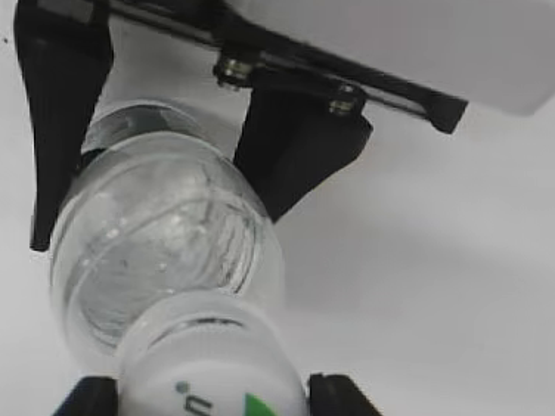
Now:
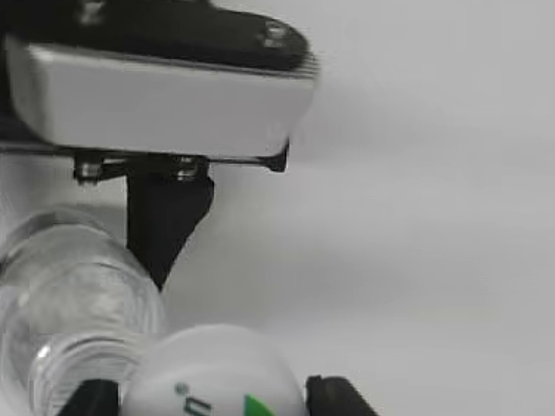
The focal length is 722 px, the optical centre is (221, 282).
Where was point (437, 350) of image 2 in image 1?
[500, 391]
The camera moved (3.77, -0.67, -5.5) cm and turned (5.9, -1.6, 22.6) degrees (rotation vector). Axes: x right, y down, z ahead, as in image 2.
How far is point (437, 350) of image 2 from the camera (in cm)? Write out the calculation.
In image 1: (500, 391)
Lens distortion: small
Corrected for the turn = (500, 391) rotated by (-5.9, 1.6, -22.6) degrees = (563, 345)
Disparity in x = 563 - 437 = 126 px
Pixels from centre = 563 - 221 = 342 px
Depth = (focal length · move right - pixels from centre · move ahead) / disparity = (722 · 3.77 - 342 · (-5.5)) / 126 = (2721.94 - (-1881)) / 126 = 4602.94 / 126 = 36.5 cm
